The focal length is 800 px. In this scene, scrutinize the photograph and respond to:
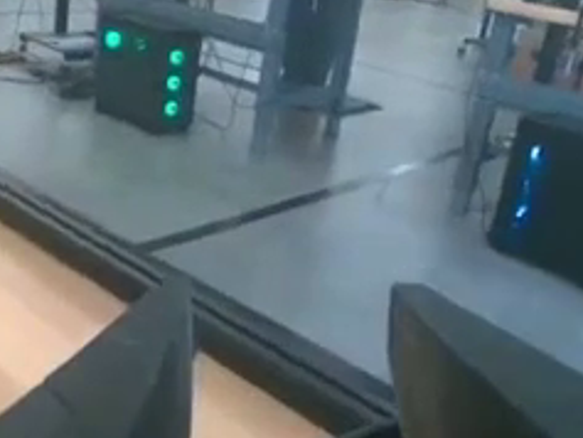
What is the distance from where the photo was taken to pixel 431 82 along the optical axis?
469.9cm

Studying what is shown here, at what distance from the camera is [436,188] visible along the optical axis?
11.067ft

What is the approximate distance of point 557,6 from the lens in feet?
8.61

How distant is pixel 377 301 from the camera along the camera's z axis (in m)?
2.38

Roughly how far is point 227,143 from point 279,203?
0.58 metres

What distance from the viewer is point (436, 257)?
2750 mm

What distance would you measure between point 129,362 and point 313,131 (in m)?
3.61

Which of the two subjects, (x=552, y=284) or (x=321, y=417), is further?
(x=552, y=284)

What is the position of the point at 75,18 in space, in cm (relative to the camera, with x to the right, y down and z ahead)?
(-116.7, -107.9, 418.9)

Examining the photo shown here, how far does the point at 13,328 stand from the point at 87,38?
146.71 inches

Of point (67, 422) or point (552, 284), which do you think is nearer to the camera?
point (67, 422)

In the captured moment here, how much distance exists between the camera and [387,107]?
4.18 m

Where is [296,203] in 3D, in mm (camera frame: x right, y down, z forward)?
(9, -59, 2949)

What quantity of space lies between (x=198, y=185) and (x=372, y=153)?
948mm

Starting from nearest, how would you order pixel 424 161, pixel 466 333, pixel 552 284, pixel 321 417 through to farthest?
1. pixel 466 333
2. pixel 321 417
3. pixel 552 284
4. pixel 424 161

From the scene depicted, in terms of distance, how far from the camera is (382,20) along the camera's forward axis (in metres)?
5.06

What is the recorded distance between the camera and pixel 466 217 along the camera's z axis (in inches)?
123.50

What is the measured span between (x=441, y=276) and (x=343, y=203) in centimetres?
56.8

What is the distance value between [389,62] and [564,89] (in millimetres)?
2120

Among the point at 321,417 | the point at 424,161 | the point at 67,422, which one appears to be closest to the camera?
the point at 67,422

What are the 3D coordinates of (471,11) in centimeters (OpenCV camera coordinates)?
(102.6, -120.9, 477.4)

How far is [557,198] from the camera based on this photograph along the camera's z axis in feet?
9.17
